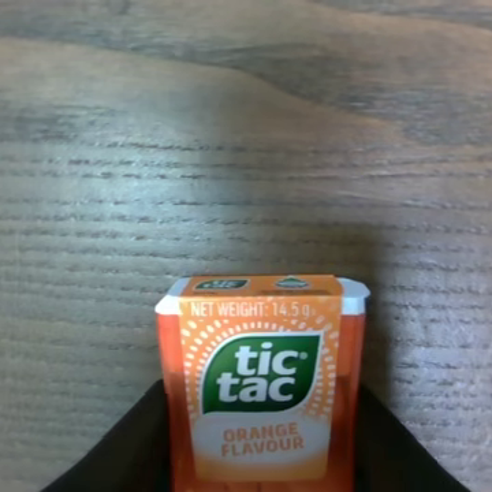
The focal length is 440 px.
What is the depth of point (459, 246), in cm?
9.0
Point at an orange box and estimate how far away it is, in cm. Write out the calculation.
Location: (260, 334)
Opposite edges: (166, 383), (358, 383)
Size in the image = 358 - 166 = 192 px
Physical size: about 3.4 cm
Depth = focal length * physical size / size in the image = 440 * 3.4 / 192 = 7.8 cm
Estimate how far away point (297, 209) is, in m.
0.089
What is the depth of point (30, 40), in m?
0.085
